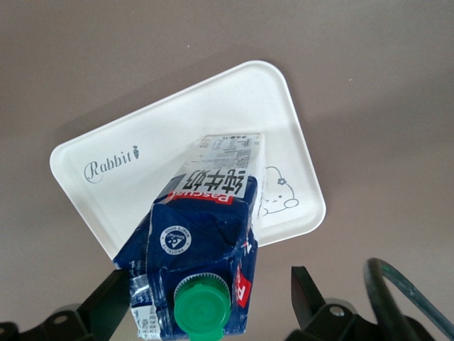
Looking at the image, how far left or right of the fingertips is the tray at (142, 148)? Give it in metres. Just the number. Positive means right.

-0.092

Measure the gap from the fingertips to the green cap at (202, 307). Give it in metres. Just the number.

0.040

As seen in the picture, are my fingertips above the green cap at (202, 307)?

yes

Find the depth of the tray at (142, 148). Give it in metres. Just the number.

0.334

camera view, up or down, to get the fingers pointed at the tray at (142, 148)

up

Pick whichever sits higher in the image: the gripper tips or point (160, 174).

point (160, 174)

